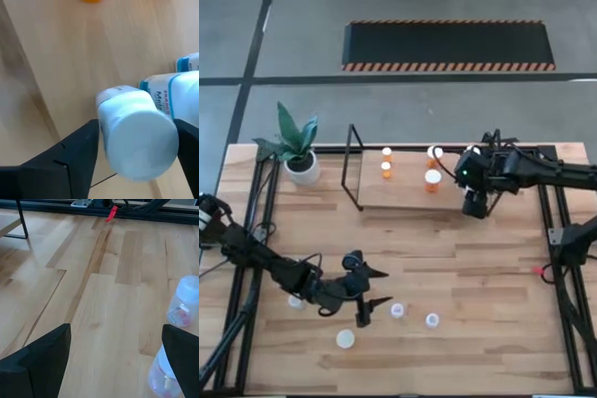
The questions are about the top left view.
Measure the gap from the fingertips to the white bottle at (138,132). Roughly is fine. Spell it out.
two centimetres
